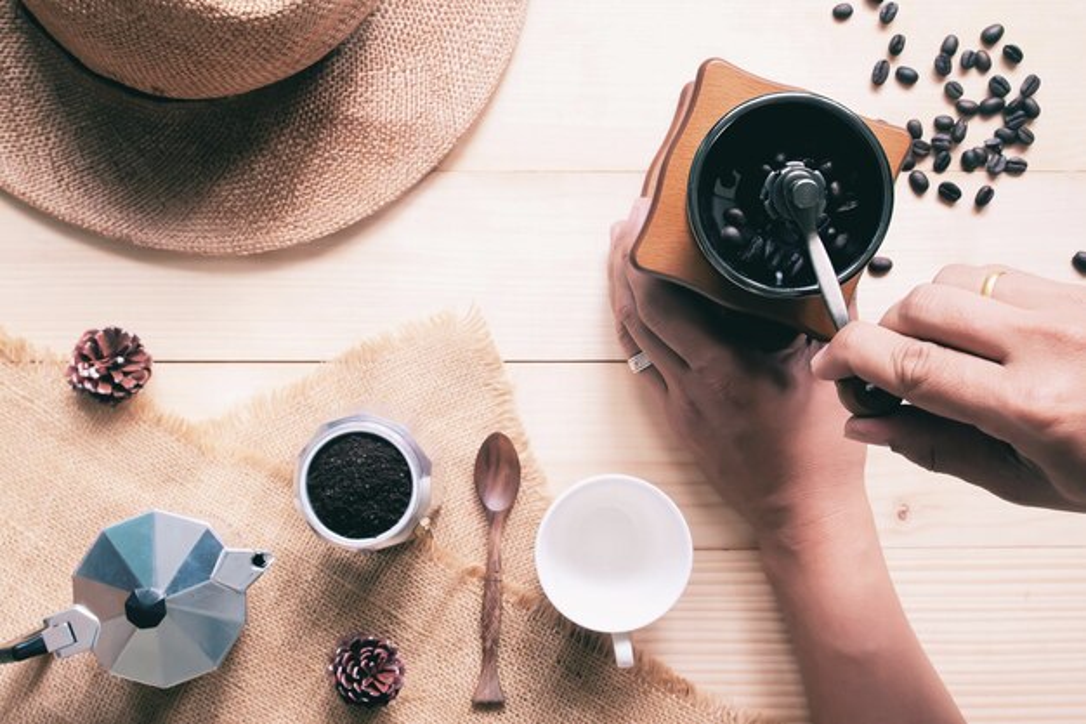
the manual coffee grinder @ x=778, y=195 width estimate	4.9 inches
which farther the manual coffee grinder @ x=778, y=195 or the wooden spoon @ x=497, y=513	the wooden spoon
object width the pine cone @ x=110, y=365	1.7 inches
